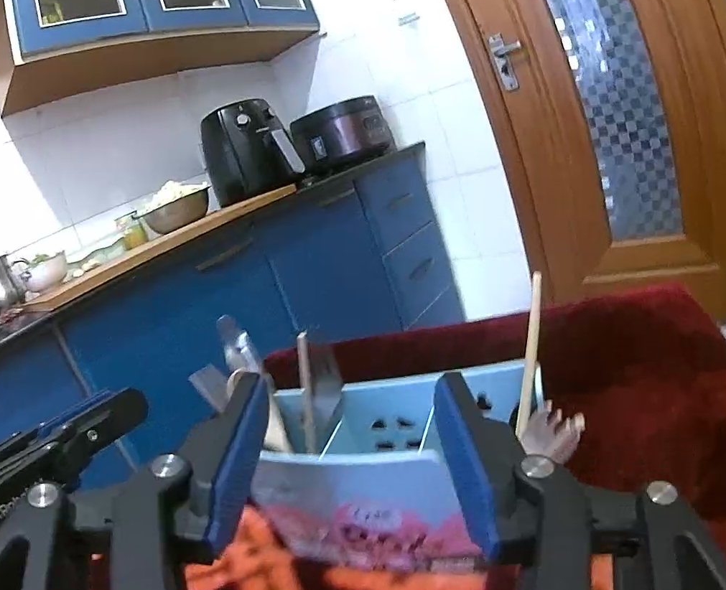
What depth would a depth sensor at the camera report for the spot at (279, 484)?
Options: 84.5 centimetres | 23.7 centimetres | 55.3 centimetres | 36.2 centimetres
23.7 centimetres
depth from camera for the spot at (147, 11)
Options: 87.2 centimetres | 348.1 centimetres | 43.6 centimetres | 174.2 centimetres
87.2 centimetres
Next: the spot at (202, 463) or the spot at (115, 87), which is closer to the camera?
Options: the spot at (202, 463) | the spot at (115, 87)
the spot at (202, 463)
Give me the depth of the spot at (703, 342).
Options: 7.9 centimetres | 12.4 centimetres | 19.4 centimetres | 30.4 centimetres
30.4 centimetres
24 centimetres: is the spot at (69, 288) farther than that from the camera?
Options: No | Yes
Yes
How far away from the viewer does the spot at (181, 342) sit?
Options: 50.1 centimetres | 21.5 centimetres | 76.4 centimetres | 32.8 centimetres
76.4 centimetres
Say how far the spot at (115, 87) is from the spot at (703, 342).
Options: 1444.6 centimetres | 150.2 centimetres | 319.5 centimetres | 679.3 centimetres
150.2 centimetres
